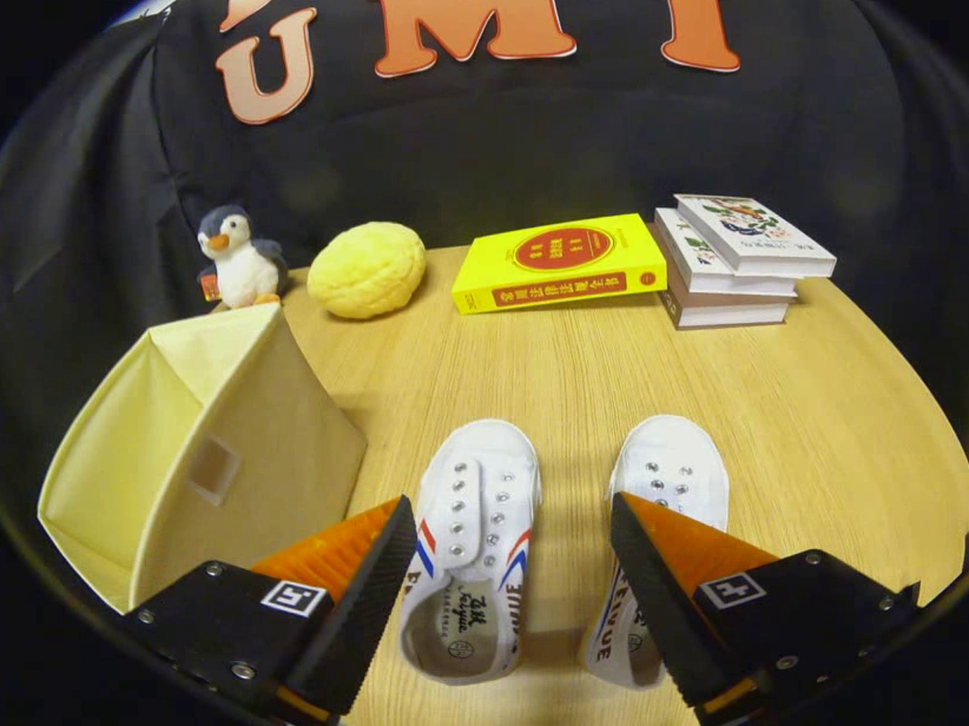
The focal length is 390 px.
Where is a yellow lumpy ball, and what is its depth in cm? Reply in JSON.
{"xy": [367, 268], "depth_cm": 45.4}
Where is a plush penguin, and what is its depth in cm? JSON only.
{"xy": [242, 257], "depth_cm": 51.0}
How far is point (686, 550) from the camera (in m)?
0.092
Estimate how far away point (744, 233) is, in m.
0.399
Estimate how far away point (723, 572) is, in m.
0.076
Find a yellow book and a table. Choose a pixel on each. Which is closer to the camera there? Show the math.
Yellow book: at (559, 262), depth ≈ 45.6 cm
Table: at (803, 402), depth ≈ 28.6 cm
Depths: 28.6 < 45.6
Closer: table
